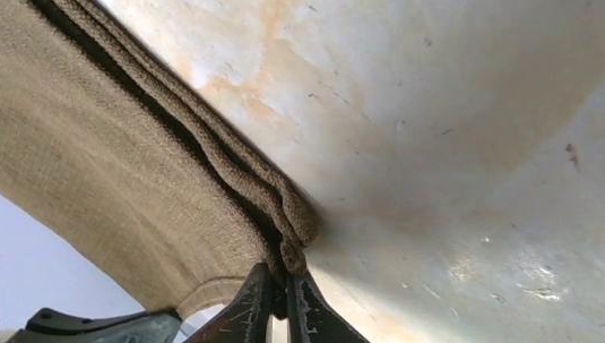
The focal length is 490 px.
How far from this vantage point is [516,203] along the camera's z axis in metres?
0.07

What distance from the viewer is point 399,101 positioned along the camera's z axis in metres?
0.07

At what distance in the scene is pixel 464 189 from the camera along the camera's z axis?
7.9 cm

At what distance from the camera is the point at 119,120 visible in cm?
16.5

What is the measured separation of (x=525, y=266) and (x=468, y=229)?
0.01 m

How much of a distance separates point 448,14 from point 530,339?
0.235 feet

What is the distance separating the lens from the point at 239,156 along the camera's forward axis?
0.412 feet

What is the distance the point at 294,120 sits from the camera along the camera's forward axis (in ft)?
0.32

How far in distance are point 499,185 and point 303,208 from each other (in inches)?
2.38

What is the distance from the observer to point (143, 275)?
1.020 ft

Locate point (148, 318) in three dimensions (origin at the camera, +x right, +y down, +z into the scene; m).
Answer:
(-0.105, 0.101, 0.327)

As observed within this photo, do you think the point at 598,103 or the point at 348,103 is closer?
the point at 598,103

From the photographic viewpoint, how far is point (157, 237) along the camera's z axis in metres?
0.27

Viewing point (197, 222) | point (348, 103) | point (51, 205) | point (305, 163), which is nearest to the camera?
point (348, 103)

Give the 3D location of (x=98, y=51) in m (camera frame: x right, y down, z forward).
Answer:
(-0.058, -0.034, 0.141)

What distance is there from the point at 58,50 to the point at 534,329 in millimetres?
152

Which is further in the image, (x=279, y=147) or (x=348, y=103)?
(x=279, y=147)

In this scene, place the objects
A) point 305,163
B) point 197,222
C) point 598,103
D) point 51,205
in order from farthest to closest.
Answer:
point 51,205
point 197,222
point 305,163
point 598,103

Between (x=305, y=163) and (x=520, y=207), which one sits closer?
(x=520, y=207)

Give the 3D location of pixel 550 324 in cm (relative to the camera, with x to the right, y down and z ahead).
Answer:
(4.6, 2.8, 9.0)

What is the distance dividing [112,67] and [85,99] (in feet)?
0.12

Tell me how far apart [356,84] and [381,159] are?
0.053 feet

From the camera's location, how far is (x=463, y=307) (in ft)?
0.35
